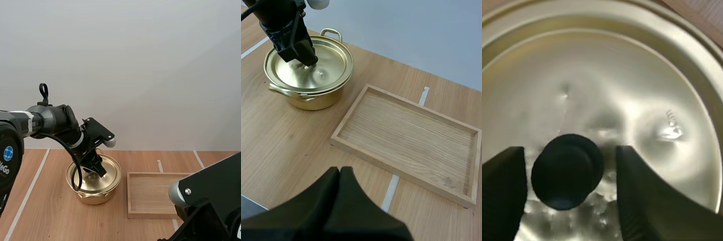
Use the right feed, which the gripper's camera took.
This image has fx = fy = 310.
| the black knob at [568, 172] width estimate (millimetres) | 30 |
